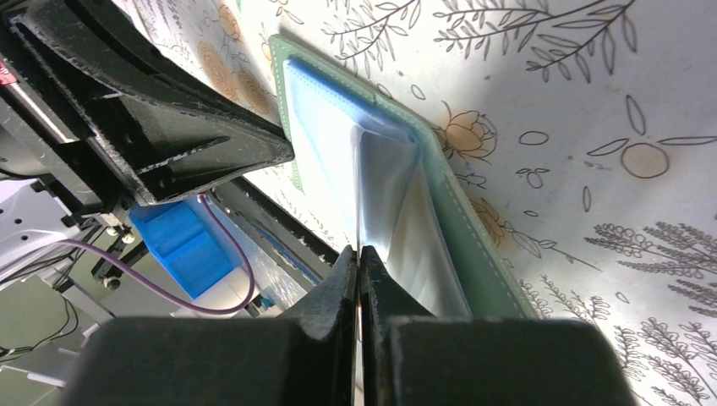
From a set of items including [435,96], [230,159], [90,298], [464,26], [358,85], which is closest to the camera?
[464,26]

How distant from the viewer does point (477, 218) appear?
5.14 inches

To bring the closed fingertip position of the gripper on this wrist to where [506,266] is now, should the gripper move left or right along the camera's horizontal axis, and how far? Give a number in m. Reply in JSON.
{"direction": "right", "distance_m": 0.056}

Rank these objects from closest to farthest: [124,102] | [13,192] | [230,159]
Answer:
[124,102] < [230,159] < [13,192]

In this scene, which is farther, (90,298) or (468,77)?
(90,298)

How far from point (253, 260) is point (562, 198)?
0.565 meters

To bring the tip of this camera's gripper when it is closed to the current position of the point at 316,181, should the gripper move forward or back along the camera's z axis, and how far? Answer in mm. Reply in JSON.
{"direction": "forward", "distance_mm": 57}

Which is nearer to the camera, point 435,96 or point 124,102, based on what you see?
point 435,96

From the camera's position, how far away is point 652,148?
0.260 feet

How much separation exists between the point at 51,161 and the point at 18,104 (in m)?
0.027

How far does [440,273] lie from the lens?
136mm

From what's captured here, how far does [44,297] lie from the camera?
2.507 feet

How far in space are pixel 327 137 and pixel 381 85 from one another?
0.132 feet

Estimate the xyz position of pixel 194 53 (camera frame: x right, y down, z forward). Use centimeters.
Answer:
(-11.2, -10.3, 24.3)

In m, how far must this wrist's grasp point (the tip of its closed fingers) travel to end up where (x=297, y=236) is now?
0.191

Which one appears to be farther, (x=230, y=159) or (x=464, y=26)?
(x=230, y=159)

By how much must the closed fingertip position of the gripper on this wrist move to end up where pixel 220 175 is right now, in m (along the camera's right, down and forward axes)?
(-0.079, -0.036, 0.056)

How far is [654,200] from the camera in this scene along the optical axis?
85 mm

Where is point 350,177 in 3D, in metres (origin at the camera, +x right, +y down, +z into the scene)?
(-0.005, -0.013, 0.163)

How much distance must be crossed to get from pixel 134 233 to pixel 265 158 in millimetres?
1384

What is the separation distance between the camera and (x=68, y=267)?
30.36 inches

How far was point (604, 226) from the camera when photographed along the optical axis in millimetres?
99

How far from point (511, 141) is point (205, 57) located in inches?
8.21

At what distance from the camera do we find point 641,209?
0.292 ft

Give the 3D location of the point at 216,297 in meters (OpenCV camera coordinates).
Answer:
(-0.312, 0.193, 0.780)

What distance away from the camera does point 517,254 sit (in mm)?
132

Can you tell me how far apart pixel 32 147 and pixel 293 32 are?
0.406 feet
